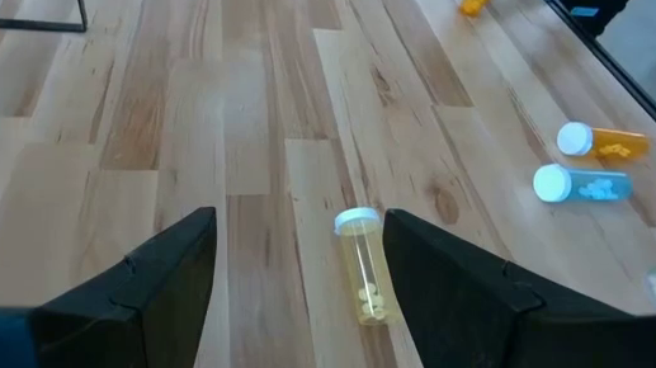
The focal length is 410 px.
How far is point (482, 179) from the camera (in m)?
0.305
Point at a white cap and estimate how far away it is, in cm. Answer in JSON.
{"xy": [551, 179], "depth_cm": 29.2}
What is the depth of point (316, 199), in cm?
27.4
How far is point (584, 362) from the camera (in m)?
0.049
